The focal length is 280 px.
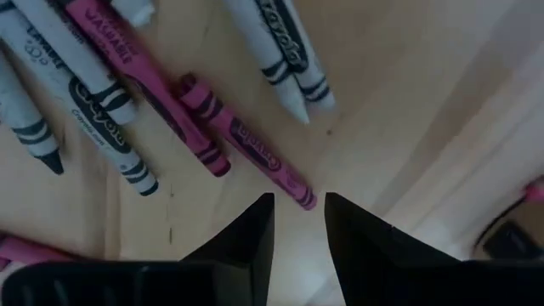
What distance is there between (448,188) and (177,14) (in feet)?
0.493

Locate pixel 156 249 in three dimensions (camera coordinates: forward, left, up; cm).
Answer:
(14.5, 6.2, -5.0)

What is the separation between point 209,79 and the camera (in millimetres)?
92

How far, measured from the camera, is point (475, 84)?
0.353 feet

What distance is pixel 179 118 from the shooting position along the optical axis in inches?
3.62

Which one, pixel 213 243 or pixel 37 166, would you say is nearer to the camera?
pixel 213 243

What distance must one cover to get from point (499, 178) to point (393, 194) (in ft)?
0.200

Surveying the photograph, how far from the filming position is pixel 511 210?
0.542 ft

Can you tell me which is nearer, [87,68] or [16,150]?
[87,68]

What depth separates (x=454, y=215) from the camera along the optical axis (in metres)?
0.164

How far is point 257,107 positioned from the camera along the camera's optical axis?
0.330 feet

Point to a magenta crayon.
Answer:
(246, 139)

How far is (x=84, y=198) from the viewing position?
116 mm

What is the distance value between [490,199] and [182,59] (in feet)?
0.590

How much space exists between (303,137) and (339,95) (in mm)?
22

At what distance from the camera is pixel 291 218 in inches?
5.68

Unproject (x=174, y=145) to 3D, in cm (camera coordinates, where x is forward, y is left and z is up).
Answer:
(10.6, 3.8, 0.3)
